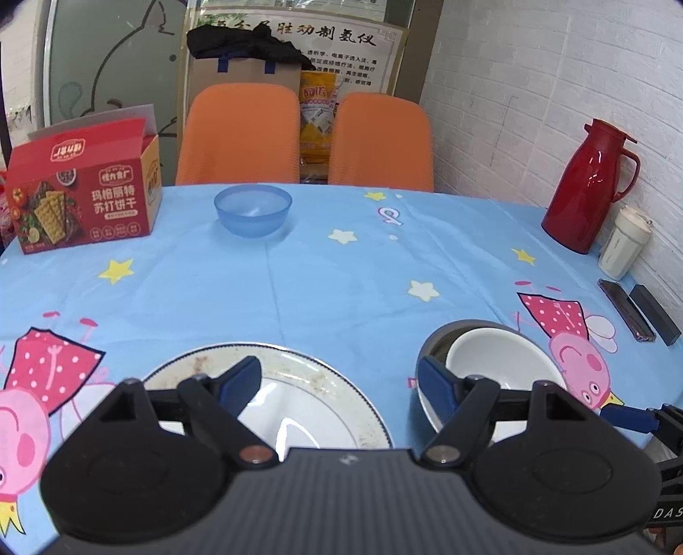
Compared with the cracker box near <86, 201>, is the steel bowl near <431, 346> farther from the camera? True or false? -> False.
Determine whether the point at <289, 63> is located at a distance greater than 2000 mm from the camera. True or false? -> False.
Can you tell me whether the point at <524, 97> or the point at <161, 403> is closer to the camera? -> That would be the point at <161, 403>.
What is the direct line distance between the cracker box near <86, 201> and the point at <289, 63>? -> Looks like 985 mm.
